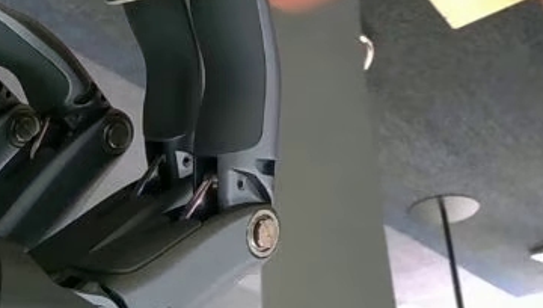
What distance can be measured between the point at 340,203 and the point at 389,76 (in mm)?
897

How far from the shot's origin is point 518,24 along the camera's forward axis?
5.659 ft

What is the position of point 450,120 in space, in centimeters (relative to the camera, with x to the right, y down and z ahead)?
(58.8, -11.4, 213.8)

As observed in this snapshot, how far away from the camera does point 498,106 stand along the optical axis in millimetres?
2074

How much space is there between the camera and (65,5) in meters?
1.553

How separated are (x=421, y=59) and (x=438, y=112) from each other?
308 millimetres

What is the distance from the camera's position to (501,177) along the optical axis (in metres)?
2.528

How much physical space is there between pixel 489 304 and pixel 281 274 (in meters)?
3.329

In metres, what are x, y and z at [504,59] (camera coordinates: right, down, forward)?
(0.672, -0.274, 1.858)

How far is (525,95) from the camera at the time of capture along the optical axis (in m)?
2.033

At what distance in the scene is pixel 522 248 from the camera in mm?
3231

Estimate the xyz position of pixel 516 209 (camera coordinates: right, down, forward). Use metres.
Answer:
(1.049, 0.232, 2.806)

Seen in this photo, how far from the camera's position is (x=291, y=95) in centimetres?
119.4

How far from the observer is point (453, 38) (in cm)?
176.5

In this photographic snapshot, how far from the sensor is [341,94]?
1197 millimetres
